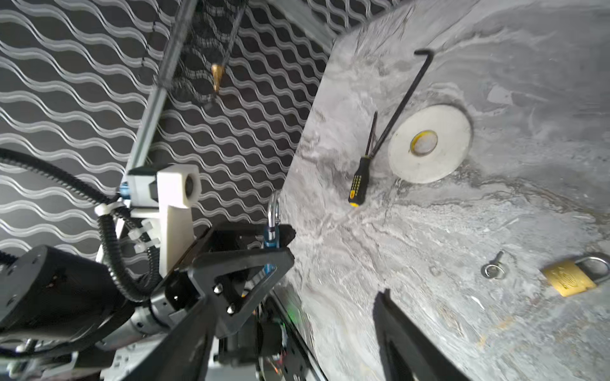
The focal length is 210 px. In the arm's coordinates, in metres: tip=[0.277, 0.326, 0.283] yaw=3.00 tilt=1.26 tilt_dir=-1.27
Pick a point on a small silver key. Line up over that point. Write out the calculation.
Small silver key: at (492, 270)
Where the gripper would land: (488, 318)
Error right in the picture ≈ 0.022 m
Error up in the picture ≈ 0.044 m
Picture right, in the arm's axes = (cos(yaw), sin(yaw)) = (cos(3.00), sin(3.00)) = (-0.990, 0.141)
Picture up, in the arm's axes = (-sin(yaw), cos(yaw)) = (-0.141, -0.990)
Move = error right × picture right + error up × picture up = 0.022 × (-0.990, 0.141) + 0.044 × (-0.141, -0.990) = (-0.028, -0.040) m
Goal = tip + move = (0.277, 0.326) + (-0.028, -0.040) = (0.249, 0.286) m
Length of the move = √((-0.028)² + (-0.040)²) = 0.049 m
Lined up before moving (within 0.02 m)? 0.049 ≥ 0.02, so no
